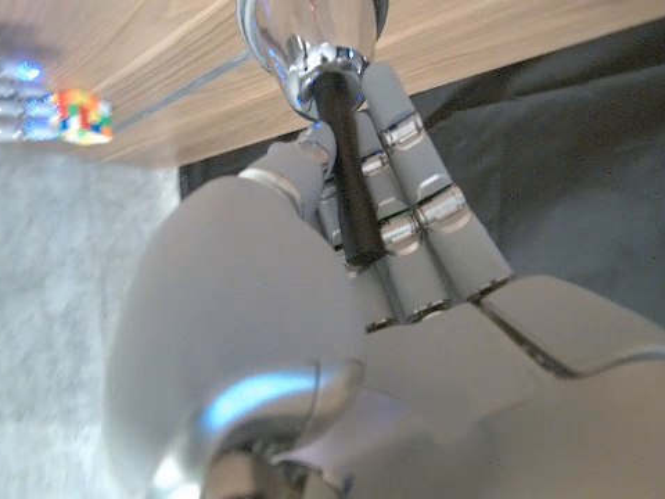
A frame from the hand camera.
(1) Check whether the distance from the camera to point column 478, row 33 is below 20 centimeters.
Solution: no
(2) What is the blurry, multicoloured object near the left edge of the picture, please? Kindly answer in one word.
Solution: Cube
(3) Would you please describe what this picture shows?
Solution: A grey robotic hand with metallic joints holds a shiny metal object with a black handle, with a wood-grain surface, dark fabric, a grey speckled area and a blurry colourful puzzle cube also in view.
(4) Depth reading at the cube at column 83, row 114? (Unit: cm)
Solution: 47.6 centimeters
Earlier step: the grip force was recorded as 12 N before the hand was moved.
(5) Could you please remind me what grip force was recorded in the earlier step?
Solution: The recorded grip force was 12 N.
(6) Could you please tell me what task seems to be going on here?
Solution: A robotic hand seems to be holding a shiny metal object by its black handle.
